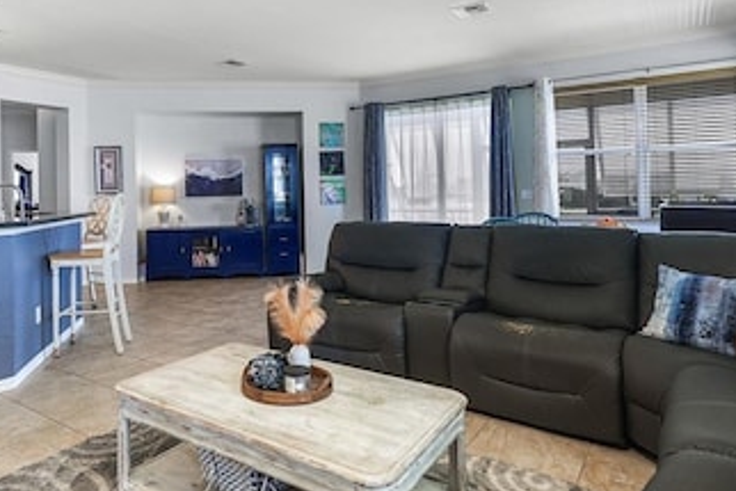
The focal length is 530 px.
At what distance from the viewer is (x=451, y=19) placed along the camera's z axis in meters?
4.48

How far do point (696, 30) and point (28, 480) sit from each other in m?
6.07

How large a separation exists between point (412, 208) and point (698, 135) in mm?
2836

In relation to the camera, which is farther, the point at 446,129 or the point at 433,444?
the point at 446,129

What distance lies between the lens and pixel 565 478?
7.58ft

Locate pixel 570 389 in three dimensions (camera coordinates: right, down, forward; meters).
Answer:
(0.86, 0.63, 2.63)

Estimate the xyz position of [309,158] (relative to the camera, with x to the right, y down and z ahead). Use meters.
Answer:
(-0.85, -1.16, 6.84)

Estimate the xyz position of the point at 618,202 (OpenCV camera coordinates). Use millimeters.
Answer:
(2454, -481, 5987)

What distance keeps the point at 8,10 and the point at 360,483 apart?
13.6 feet

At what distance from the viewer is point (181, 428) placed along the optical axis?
1724mm

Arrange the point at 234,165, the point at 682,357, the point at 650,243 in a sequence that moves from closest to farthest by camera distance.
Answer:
the point at 682,357 → the point at 650,243 → the point at 234,165

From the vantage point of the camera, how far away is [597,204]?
605 centimetres

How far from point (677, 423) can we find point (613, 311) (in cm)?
110

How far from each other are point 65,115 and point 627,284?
605cm

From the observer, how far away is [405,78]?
660 centimetres

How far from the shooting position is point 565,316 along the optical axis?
9.89 ft

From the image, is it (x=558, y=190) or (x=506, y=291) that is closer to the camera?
(x=506, y=291)

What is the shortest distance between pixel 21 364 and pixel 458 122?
5.10 meters

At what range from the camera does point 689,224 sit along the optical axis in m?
3.55

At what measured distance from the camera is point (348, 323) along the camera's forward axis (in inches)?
123

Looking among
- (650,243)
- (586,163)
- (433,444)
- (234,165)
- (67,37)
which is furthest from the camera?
(234,165)

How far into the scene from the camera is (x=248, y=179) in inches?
289
